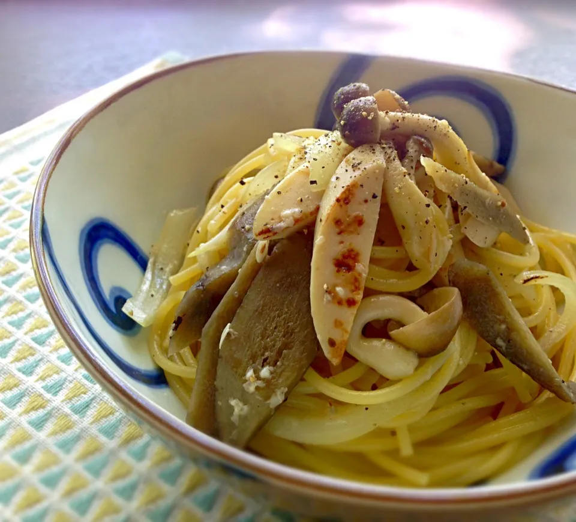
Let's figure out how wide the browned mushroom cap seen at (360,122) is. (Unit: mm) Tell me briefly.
About 11 mm, judging by the image.
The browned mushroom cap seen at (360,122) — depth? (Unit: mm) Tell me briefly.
Around 231 mm.
